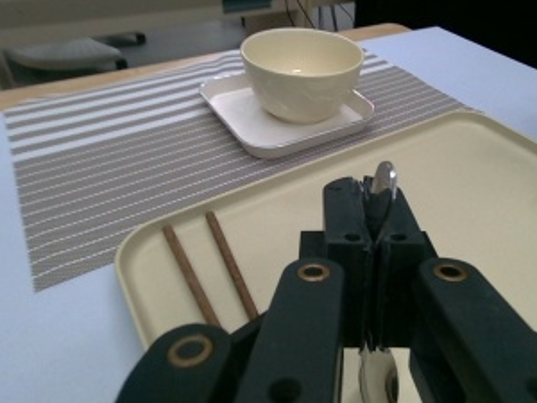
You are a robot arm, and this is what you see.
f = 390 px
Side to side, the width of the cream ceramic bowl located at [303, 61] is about 10.3 cm.
